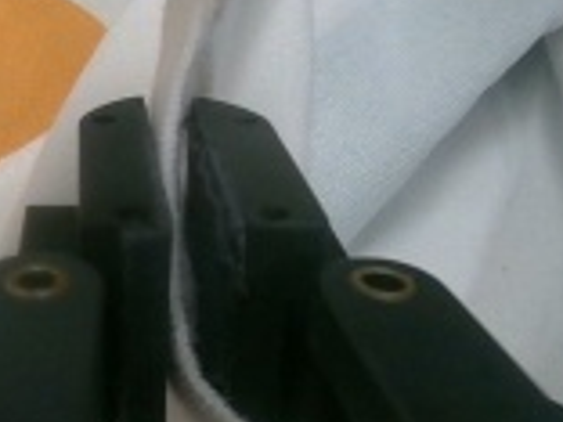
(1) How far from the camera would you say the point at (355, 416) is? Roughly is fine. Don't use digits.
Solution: Three inches.
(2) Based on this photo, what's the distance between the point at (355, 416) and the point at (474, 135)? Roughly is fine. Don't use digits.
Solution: Five inches.
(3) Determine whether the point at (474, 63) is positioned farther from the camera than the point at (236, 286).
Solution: Yep.
